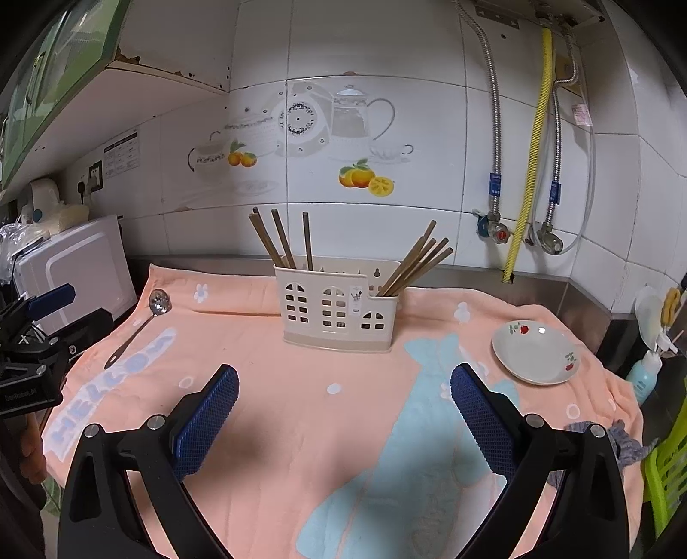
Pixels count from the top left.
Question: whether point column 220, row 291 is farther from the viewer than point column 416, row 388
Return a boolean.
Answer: True

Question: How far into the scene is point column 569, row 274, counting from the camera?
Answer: 45.4 cm

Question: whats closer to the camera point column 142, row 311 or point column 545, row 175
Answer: Point column 545, row 175

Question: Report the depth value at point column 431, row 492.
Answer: 21.2 cm

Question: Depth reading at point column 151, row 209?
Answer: 50.6 cm

